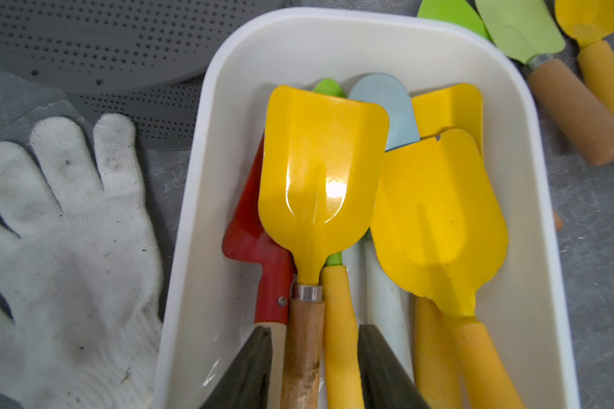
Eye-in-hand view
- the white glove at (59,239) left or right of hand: Left.
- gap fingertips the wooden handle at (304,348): 0.03m.
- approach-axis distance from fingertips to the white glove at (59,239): 0.06m.
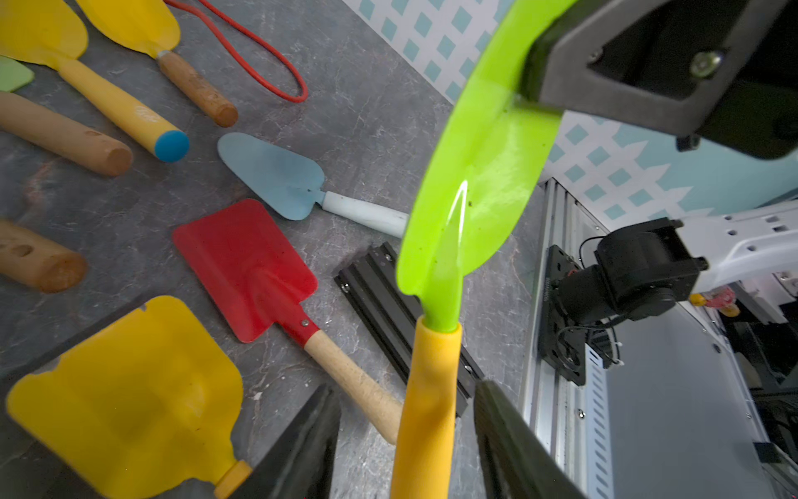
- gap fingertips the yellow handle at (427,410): 0.01m.
